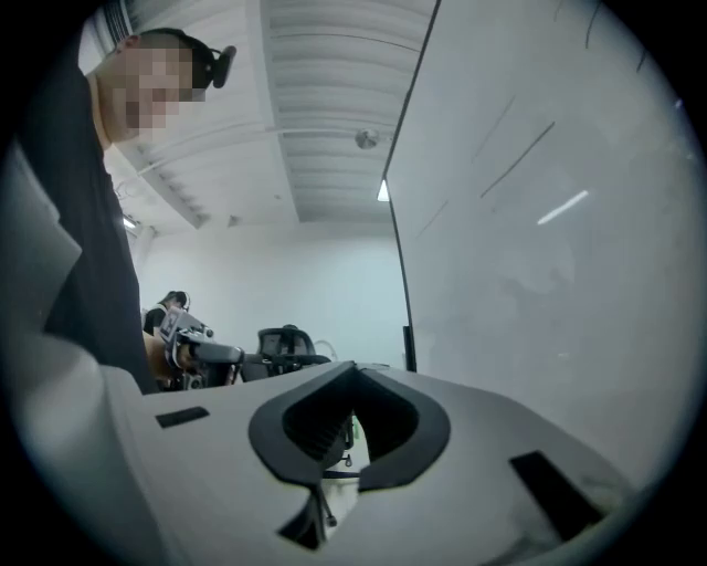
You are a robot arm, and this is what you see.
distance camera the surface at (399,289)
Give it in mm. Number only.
2308
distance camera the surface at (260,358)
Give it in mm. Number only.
695
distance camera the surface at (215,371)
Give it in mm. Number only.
221
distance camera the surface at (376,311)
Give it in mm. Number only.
2183
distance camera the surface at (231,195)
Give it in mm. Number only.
1922
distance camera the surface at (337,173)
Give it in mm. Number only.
1835
